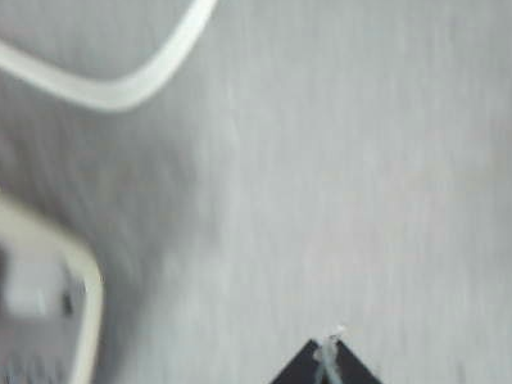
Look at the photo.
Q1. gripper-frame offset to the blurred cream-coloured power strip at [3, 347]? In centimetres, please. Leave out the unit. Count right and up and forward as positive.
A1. [-15.4, -7.3, 12.1]

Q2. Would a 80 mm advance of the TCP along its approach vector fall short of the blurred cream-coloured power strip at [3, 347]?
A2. Yes.

